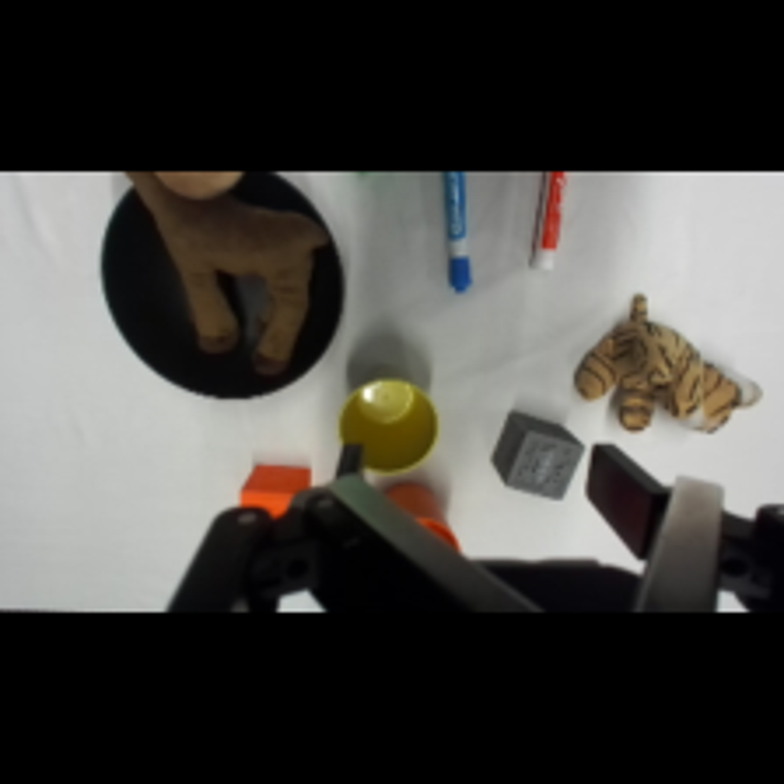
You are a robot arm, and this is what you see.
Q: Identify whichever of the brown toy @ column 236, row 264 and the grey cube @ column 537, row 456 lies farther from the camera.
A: Probably the grey cube.
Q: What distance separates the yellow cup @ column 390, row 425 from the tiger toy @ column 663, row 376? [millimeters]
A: Just about 247mm.
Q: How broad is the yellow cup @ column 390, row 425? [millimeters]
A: About 85mm.
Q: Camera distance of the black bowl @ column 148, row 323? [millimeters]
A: The camera is 358mm from the black bowl @ column 148, row 323.
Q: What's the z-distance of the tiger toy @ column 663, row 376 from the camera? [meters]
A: Depth: 0.371m.
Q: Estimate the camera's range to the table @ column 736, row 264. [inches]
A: 15.2in, roughly.
